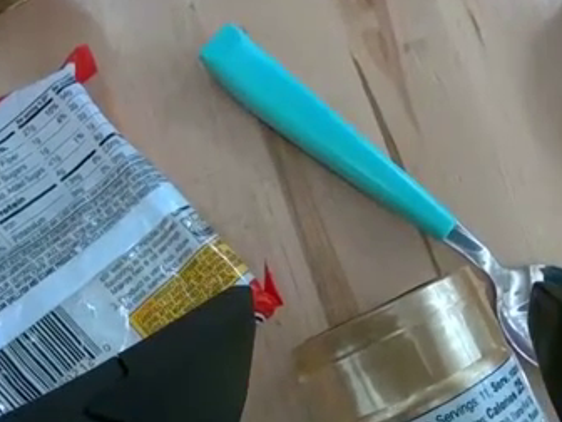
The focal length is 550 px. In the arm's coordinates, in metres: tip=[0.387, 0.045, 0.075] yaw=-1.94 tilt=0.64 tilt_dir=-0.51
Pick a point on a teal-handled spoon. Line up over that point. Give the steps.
Teal-handled spoon: at (353, 149)
Going straight down, the gripper lands at: (382, 326)
Error right in the picture ≈ -0.003 m
Error up in the picture ≈ 0.064 m
Picture right, in the arm's axes = (cos(yaw), sin(yaw)) = (cos(-1.94), sin(-1.94)) = (-0.361, -0.933)
Picture up, in the arm's axes = (-sin(yaw), cos(yaw)) = (0.933, -0.361)
Move = error right × picture right + error up × picture up = -0.003 × (-0.361, -0.933) + 0.064 × (0.933, -0.361) = (0.061, -0.020) m
Target = tip + move = (0.387, 0.045) + (0.061, -0.020) = (0.448, 0.025) m
Length of the move = √(0.061² + (-0.020)²) = 0.064 m
Lined up already (within 0.02 m)? 0.064 ≥ 0.02, so no
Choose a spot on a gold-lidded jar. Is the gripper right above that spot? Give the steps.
Gold-lidded jar: at (439, 401)
Going straight down, the gripper lands at: (382, 326)
Error right in the picture ≈ 0.014 m
Error up in the picture ≈ -0.018 m
Picture right, in the arm's axes = (cos(yaw), sin(yaw)) = (cos(-1.94), sin(-1.94)) = (-0.361, -0.933)
Picture up, in the arm's axes = (-sin(yaw), cos(yaw)) = (0.933, -0.361)
Move = error right × picture right + error up × picture up = 0.014 × (-0.361, -0.933) + (-0.018) × (0.933, -0.361) = (-0.022, -0.007) m
Target = tip + move = (0.387, 0.045) + (-0.022, -0.007) = (0.365, 0.038) m
Length of the move = √((-0.022)² + (-0.007)²) = 0.023 m
Lined up (within 0.02 m)? 0.023 ≥ 0.02, so no
